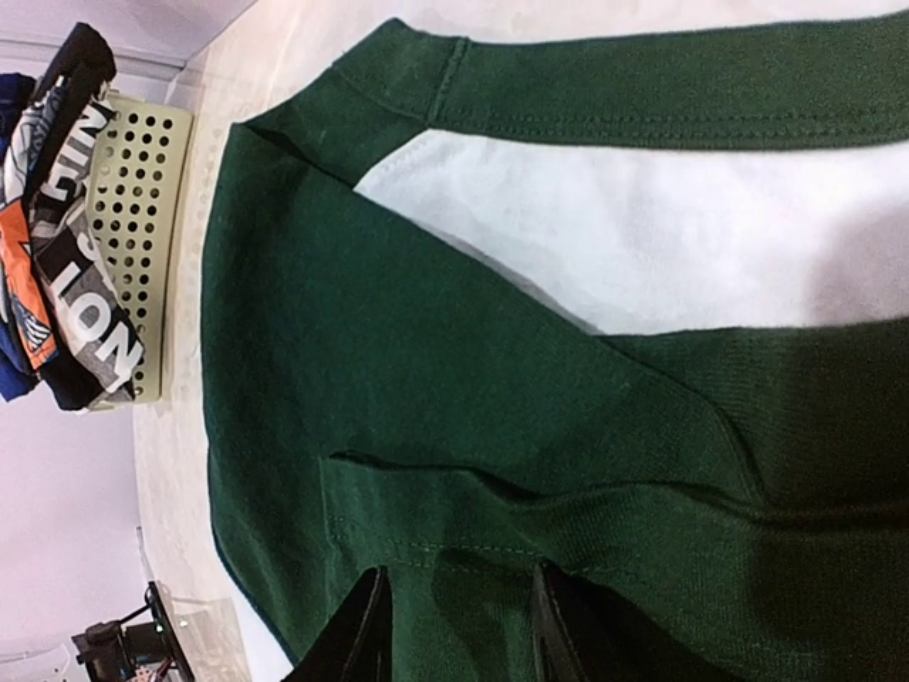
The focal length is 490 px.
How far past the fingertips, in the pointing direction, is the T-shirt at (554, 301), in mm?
Approx. 34 mm
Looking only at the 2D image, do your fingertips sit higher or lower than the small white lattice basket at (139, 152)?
Lower
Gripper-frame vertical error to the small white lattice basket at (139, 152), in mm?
Up by 93 mm
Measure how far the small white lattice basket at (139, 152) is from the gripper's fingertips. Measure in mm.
Approx. 401 mm
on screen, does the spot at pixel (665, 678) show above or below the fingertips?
Below
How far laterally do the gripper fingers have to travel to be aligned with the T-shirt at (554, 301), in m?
Right by 0.020 m
